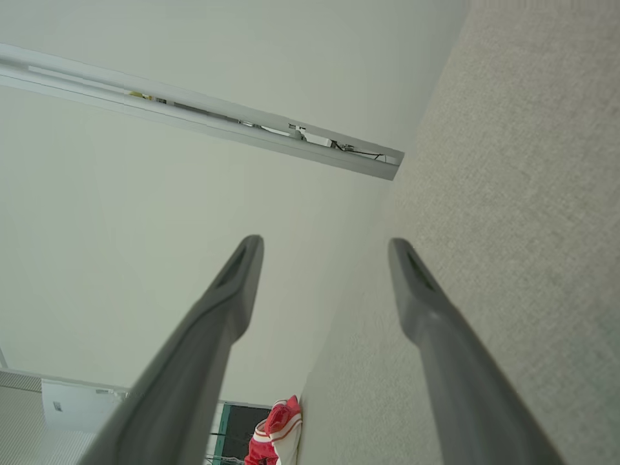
* **the garment near [279, 433] camera depth:** 21.1 in
* **spatial distance the point at [382, 442] to the garment near [279, 433]:** 13.5 in
* **the point at [529, 92] → the point at [312, 380] length:** 21.1 in
* **farther one between the point at [425, 90] and the point at [216, 336]:** the point at [425, 90]
* **nearer the camera, the point at [529, 92] or the point at [382, 442]:** the point at [529, 92]
* **distance from camera to the point at [0, 26]:** 22.7 in
* **depth reading for the point at [466, 149]:** 9.2 in
